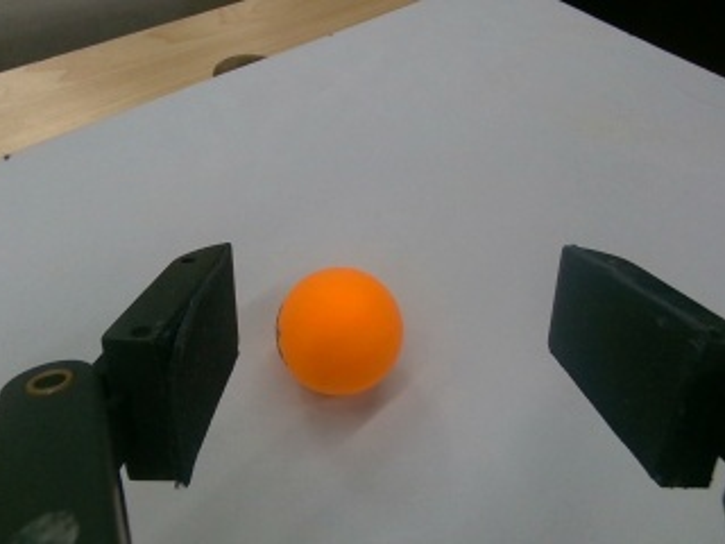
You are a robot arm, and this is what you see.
How far into the scene is the surface at <553, 363>, counting from the camera? Give it in inches. No need to be exact.
The surface at <553, 363> is at a depth of 7 inches.
What is the depth value of the surface at <490, 508>? Give it in inches. No need to be exact.
The distance from the camera to the surface at <490, 508> is 6 inches.
Depth-wise, which is further back, the surface at <529, 134> or the surface at <60, 381>?
Between the surface at <529, 134> and the surface at <60, 381>, the object deeper in the scene is the surface at <529, 134>.
Which sits closer to the camera, the surface at <175, 241> or the surface at <594, 323>, in this frame?
From the camera's viewpoint, the closer of the surface at <175, 241> and the surface at <594, 323> is the surface at <594, 323>.
Depth estimate for the surface at <64, 211>, please. Give it in inches. No need to be exact.
From the viewpoint of this photo, the surface at <64, 211> is 8 inches away.
The surface at <594, 323> from the surface at <60, 381>, distance? Give it in inches. No need to be exact.
The vector from the surface at <594, 323> to the surface at <60, 381> has a length of 4 inches.
